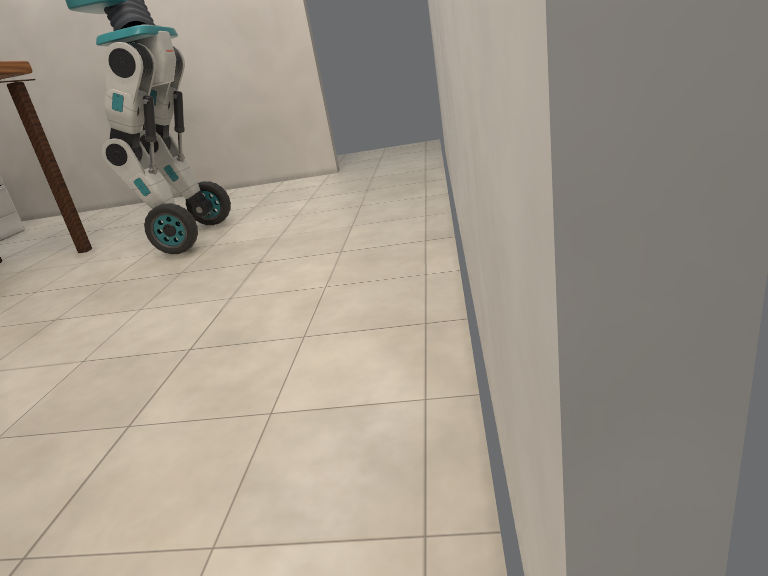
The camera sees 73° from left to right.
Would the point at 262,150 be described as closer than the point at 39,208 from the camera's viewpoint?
Yes

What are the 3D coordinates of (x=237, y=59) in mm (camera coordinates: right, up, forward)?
(-844, 1316, 2993)

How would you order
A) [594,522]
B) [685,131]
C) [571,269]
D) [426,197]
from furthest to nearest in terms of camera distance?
[426,197] > [594,522] > [571,269] > [685,131]

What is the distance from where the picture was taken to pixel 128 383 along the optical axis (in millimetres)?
1210

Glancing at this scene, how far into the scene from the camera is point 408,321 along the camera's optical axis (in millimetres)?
1261

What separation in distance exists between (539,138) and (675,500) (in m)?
0.19

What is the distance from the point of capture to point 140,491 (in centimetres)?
86.5

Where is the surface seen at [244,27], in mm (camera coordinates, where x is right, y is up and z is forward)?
(-784, 1464, 2921)

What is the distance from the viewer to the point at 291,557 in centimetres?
69.7

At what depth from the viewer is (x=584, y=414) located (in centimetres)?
23.6

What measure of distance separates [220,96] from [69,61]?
90.8cm

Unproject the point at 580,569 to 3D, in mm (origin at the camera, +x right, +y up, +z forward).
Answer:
(105, -150, 277)

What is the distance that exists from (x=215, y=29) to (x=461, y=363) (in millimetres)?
2715

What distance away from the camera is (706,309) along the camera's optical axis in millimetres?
211

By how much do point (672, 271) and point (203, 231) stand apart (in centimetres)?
242.7

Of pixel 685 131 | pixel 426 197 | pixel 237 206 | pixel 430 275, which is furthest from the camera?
pixel 237 206

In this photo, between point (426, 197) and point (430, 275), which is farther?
point (426, 197)

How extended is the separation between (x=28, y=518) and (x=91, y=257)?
1.72m

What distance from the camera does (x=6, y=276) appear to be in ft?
7.44

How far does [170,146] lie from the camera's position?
233.3 centimetres

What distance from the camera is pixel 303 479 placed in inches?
32.59

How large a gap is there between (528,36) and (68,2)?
87.53 inches

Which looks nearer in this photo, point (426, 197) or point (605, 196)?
point (605, 196)
